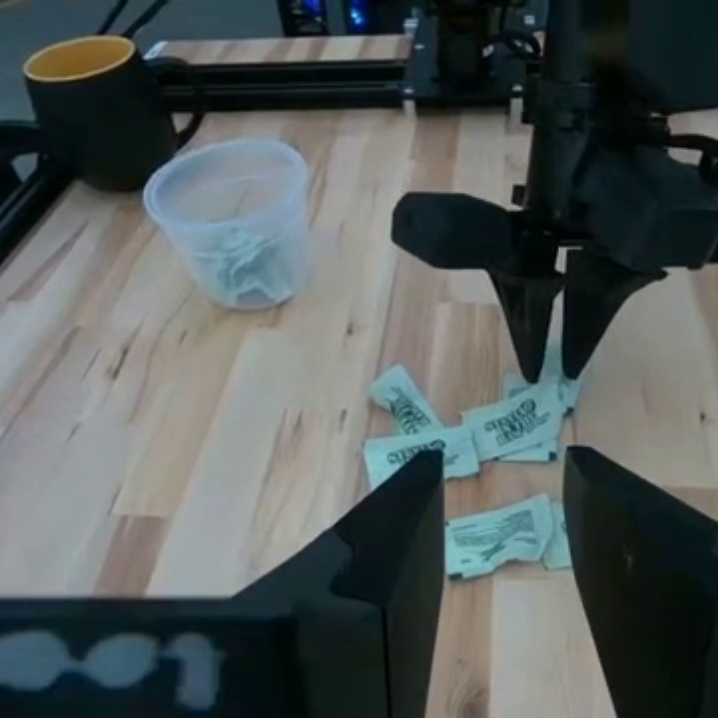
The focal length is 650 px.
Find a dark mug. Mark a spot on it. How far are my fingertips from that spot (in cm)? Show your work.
Where the fingertips would meet: at (511, 478), depth ~ 11.0 cm
Dark mug: at (102, 130), depth ~ 52.5 cm
Forward = object depth - fingertip depth = 52.5 - 11.0 = 41.5 cm
Right of the fingertips ~ -29.6 cm
Down from the fingertips ~ -21.2 cm
Straight-line distance = sqrt(forward**2 + right**2 + down**2) = sqrt(41.5**2 + (-29.6)**2 + (-21.2)**2) = 55.2 cm
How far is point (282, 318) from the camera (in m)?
0.456
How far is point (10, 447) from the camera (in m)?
0.389
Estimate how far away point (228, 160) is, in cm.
45.4
